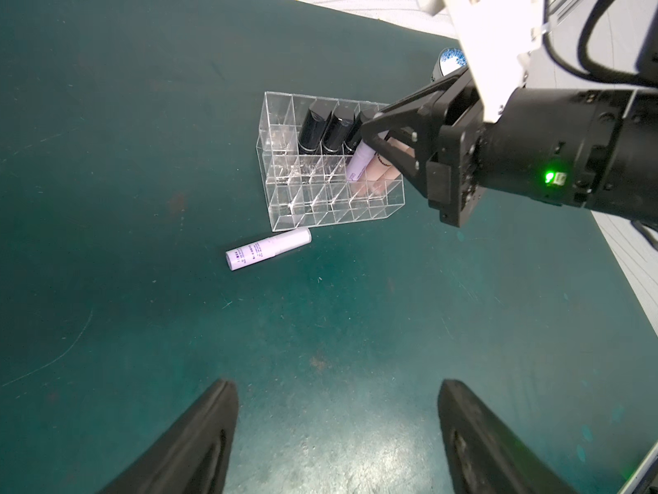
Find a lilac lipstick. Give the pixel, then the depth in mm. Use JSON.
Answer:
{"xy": [360, 165], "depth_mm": 245}

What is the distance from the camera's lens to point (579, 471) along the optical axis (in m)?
0.33

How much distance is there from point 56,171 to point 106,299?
0.11 m

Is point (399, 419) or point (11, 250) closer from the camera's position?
point (11, 250)

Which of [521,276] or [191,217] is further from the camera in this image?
[521,276]

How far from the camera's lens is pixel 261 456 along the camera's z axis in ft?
0.73

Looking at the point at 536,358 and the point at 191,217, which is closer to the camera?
the point at 191,217

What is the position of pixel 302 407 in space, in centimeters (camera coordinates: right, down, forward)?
(-2.2, 12.8, 24.1)

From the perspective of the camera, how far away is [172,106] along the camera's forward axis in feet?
0.91

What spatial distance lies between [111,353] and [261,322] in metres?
0.11

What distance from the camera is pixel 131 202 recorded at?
0.789 feet

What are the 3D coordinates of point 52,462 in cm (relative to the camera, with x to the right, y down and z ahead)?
(-17.3, 12.6, 18.2)

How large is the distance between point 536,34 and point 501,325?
0.32 meters

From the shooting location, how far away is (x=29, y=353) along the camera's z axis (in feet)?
0.63

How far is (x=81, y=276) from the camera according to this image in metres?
0.21

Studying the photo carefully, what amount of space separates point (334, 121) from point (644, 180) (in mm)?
197

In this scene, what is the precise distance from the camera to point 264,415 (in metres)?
0.23

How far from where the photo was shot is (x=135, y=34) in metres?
0.29
